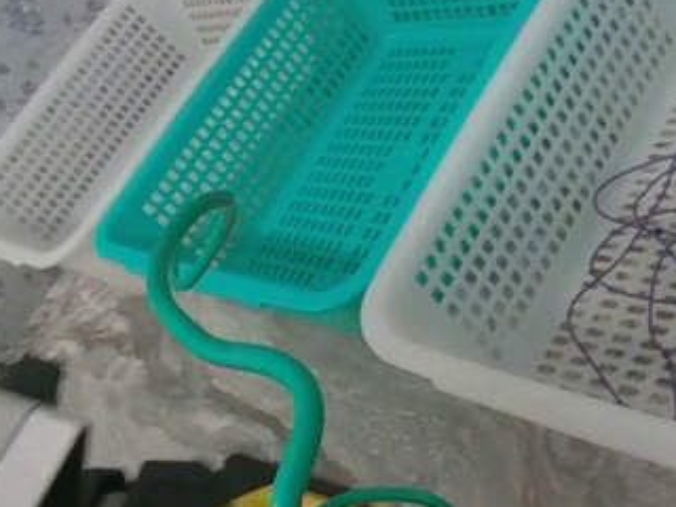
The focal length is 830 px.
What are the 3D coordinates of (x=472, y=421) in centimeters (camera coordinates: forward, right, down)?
(46.5, 7.6, 9.5)

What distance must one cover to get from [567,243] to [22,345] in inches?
20.25

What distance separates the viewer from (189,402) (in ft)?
1.933

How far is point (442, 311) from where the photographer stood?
0.432m

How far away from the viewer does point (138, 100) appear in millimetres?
871

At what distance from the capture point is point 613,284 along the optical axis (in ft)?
1.532

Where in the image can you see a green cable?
[303, 432]

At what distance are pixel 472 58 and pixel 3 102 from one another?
1.496 ft

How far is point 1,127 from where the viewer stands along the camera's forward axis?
2.648 ft

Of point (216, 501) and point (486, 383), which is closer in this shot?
point (216, 501)

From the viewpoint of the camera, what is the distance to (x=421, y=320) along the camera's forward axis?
1.379 ft

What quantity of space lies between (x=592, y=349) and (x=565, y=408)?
0.137 metres

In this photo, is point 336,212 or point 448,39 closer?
point 336,212

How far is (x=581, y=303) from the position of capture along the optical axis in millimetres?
470

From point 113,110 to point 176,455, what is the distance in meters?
0.425

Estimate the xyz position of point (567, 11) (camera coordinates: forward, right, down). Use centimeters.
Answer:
(48.5, 12.9, -13.6)

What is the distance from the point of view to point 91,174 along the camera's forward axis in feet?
2.768

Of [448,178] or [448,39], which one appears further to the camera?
[448,39]
